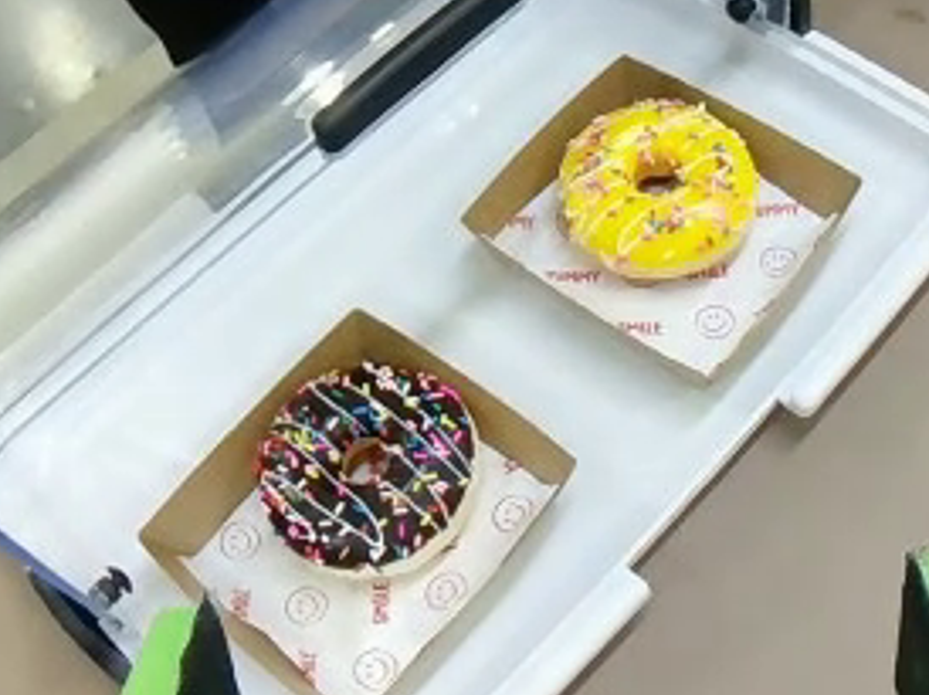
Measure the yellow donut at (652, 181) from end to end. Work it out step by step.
Actual size: about 9.3 cm
Edges: (564, 221), (750, 159)
Apparent size = sqrt((750 - 564)^2 + (221 - 159)^2) = 196 px
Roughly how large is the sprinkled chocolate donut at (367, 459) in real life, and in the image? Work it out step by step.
Actual size: about 9.1 cm
Edges: (259, 469), (472, 469)
Apparent size = 472 - 259 = 213 px
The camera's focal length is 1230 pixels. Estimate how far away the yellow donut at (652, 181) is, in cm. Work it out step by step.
Distance from the camera = focal length * actual size / apparent size = 1230 * 9.3 / 196 = 58.4 cm
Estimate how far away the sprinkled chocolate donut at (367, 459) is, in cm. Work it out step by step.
Distance from the camera = focal length * actual size / apparent size = 1230 * 9.1 / 213 = 52.5 cm
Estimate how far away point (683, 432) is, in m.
0.517
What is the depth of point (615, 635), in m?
0.485
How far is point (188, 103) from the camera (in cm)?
42.5
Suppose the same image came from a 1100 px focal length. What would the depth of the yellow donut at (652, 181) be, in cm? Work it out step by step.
Distance from the camera = focal length * actual size / apparent size = 1100 * 9.3 / 196 = 52.2 cm
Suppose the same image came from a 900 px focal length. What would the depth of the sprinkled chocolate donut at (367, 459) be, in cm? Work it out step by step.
Distance from the camera = focal length * actual size / apparent size = 900 * 9.1 / 213 = 38.5 cm
